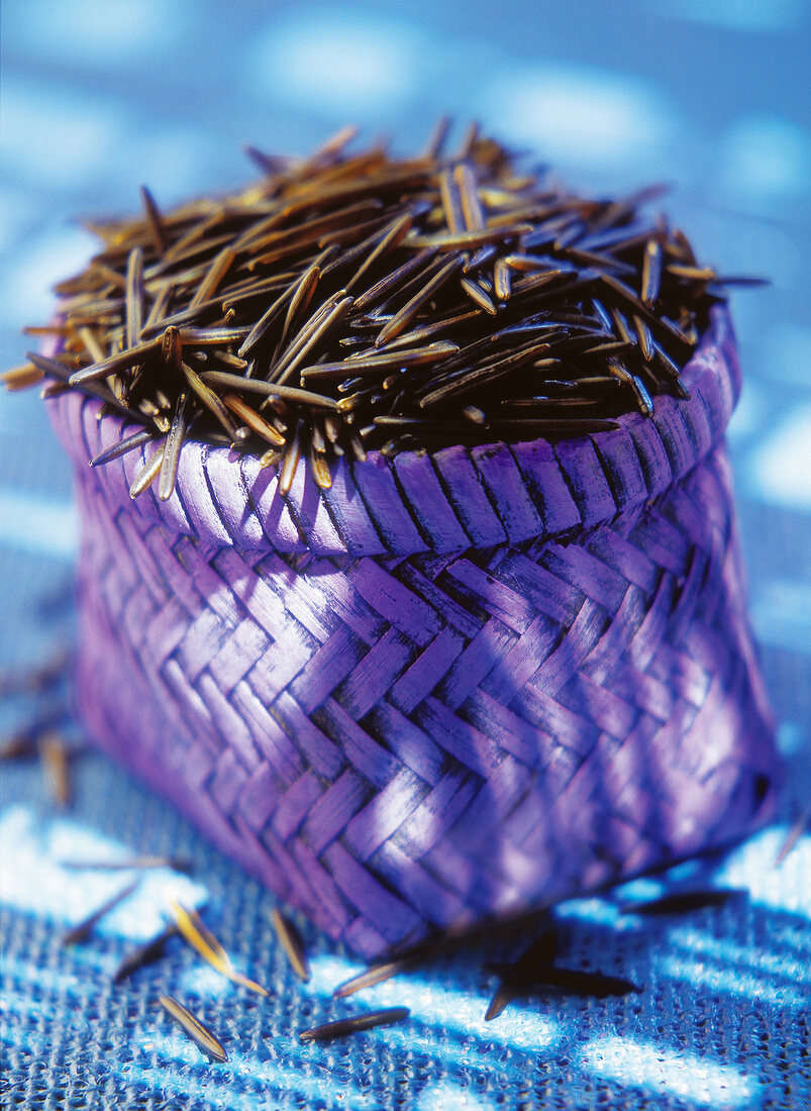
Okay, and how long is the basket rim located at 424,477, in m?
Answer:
Probably 0.055 metres.
